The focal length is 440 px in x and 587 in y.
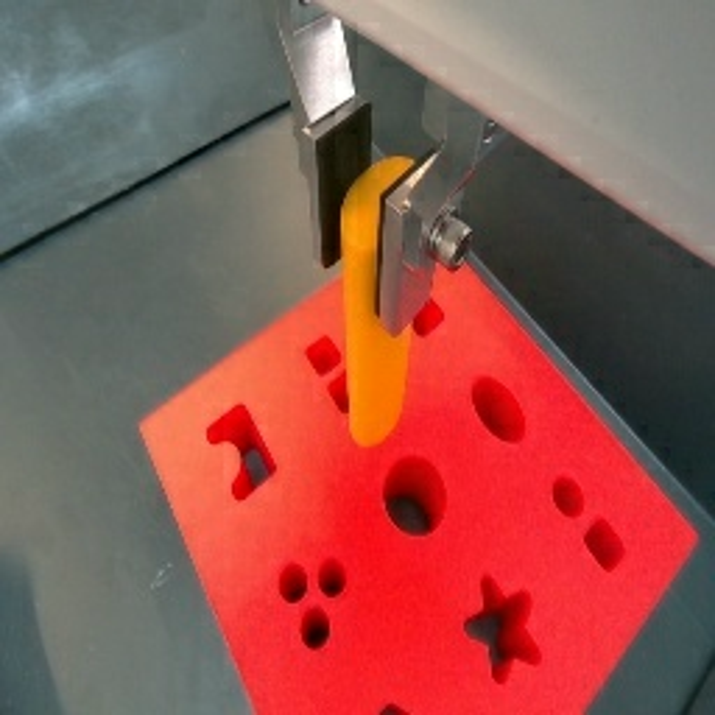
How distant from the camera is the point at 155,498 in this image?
28.9 cm

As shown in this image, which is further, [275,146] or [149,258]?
[275,146]

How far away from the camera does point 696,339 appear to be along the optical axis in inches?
10.35

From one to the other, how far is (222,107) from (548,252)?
1.063ft

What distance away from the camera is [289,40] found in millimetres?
118

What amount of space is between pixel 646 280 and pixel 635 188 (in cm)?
26.2

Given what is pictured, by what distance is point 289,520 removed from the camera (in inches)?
9.28

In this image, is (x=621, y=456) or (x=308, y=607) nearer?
(x=308, y=607)

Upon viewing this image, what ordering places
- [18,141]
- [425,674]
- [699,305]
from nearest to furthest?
1. [425,674]
2. [699,305]
3. [18,141]

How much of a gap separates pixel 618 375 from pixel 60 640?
388 mm

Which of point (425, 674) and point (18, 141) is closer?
point (425, 674)

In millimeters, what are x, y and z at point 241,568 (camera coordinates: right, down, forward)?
(-56, 82, 225)

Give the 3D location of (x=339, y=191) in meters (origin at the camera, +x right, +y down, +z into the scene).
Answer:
(-0.003, -0.041, 0.144)

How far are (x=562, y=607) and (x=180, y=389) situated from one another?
0.268 m

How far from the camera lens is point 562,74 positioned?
0.197ft

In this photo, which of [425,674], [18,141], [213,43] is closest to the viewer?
[425,674]

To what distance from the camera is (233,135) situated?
443 millimetres

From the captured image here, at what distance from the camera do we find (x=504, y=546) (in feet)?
0.765

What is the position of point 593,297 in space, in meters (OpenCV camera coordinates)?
(0.173, -0.032, 0.308)

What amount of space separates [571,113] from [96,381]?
1.134 ft

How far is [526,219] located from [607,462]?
14.7cm

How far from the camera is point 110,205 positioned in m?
0.399

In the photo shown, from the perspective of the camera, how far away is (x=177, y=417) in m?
0.259
